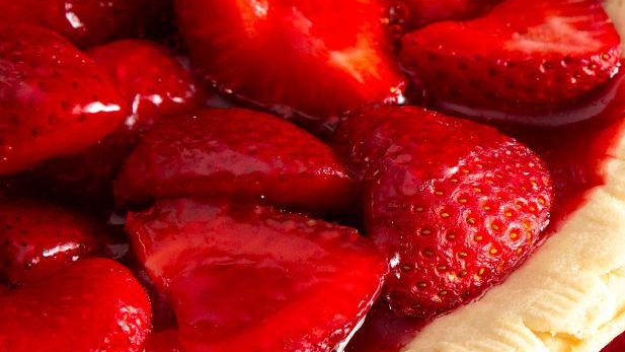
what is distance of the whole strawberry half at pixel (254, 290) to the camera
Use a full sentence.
The distance between the lens and the whole strawberry half at pixel (254, 290) is 11.4 inches.
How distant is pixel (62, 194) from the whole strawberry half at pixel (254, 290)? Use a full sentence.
distance from the whole strawberry half at pixel (254, 290) to pixel (62, 194) is roughly 1.5 inches
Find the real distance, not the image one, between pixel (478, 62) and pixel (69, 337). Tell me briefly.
distance from pixel (478, 62) to pixel (69, 337) is roughly 3.2 inches
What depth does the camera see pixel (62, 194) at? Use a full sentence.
The distance from the camera to pixel (62, 194) comes out to 12.2 inches.
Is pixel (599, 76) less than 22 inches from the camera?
yes
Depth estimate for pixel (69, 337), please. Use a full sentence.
From the viewpoint of this photo, pixel (69, 337) is 11.0 inches away.
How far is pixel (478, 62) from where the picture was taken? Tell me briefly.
The distance between the lens and pixel (478, 62) is 12.5 inches.
